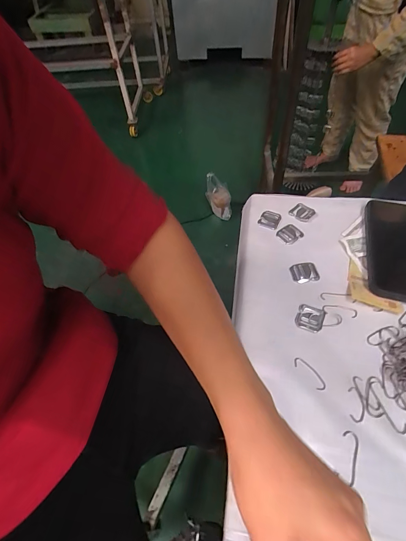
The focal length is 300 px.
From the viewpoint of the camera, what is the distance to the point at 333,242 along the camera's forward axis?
0.434 m

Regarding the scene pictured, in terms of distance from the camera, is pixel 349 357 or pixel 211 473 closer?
pixel 349 357

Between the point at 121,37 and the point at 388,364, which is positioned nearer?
the point at 388,364

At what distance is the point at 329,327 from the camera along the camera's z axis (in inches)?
14.14

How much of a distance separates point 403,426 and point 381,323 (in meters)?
0.112

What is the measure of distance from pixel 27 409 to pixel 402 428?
0.353 m

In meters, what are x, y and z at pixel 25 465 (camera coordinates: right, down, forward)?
(-0.151, 0.166, 0.258)

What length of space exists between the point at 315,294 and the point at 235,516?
0.817ft

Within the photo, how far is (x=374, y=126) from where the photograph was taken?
1.713 meters

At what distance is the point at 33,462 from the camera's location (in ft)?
0.856

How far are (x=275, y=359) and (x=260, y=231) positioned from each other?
19.4cm

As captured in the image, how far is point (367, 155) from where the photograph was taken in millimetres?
1822

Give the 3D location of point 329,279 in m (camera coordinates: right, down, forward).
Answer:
(0.166, 0.011, 0.399)

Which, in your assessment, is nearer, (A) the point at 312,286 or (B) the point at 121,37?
(A) the point at 312,286

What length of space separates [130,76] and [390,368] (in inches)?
106.08

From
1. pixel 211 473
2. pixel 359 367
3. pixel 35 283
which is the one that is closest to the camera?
pixel 35 283

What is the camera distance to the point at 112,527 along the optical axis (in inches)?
14.30

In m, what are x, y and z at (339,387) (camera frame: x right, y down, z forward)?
(0.144, 0.124, 0.319)

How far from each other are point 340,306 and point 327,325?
0.113 feet

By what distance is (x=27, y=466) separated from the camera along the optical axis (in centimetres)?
25.9

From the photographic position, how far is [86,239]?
0.843 feet

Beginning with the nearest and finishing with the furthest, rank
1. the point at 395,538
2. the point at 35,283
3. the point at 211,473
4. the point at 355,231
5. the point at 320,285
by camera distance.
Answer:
the point at 35,283
the point at 395,538
the point at 320,285
the point at 355,231
the point at 211,473

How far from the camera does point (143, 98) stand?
2296 millimetres
